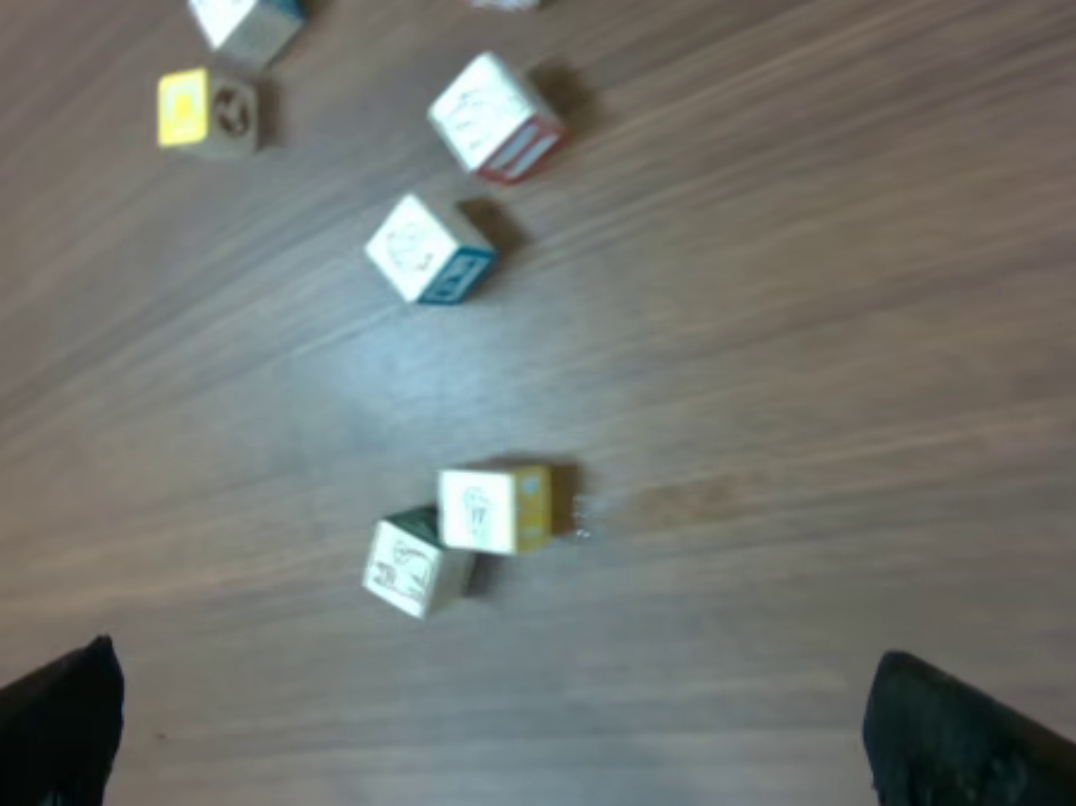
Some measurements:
Input: With respect to the cat cube at pixel (430, 249), is the yellow-sided cube at pixel (206, 103) on the right or the left as seen in the photo?
Output: left
Input: Relative to the photo, should the cat cube at pixel (430, 249) be pushed down or up so it arrives at the yellow-sided cube at pixel (206, 103)?
Output: up
Input: Quick check: is the yellow-sided cube at pixel (206, 103) more than 7.8 cm wide?
Output: no
Input: Which way across the photo must the bird cube at pixel (497, 127) be dragged so that it reaches the yellow-sided cube at pixel (206, 103)? Answer right or left.
Output: left
Input: Moving the bird cube at pixel (497, 127) toward the cat cube at pixel (430, 249): up or down, as seen in the picture?
Output: down
